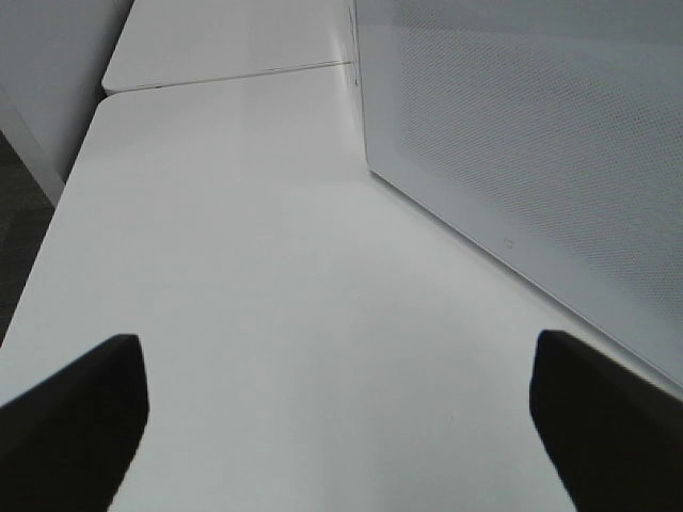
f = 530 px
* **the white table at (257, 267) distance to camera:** 47.2 cm
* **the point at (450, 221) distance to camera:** 46.6 cm
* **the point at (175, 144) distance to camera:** 61.4 cm
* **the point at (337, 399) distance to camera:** 37.9 cm
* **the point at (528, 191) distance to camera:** 36.1 cm
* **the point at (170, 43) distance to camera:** 78.6 cm
